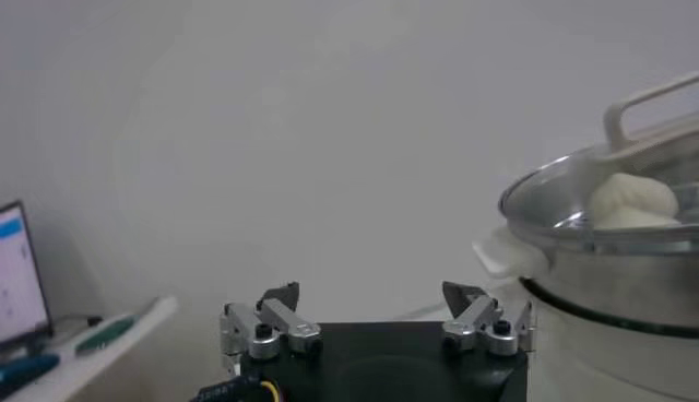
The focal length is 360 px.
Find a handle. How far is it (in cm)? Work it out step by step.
Location: (510, 259)
Opposite edges: (486, 271), (531, 245)
Apparent size = √((531 − 486)² + (271 − 245)²) = 52 px
Real size ≈ 4.2 cm
Distance = focal length × real size / apparent size = 360 × 4.2 / 52 = 29.1 cm
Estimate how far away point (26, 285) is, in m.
0.628
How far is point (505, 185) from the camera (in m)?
0.608
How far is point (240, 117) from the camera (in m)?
0.624
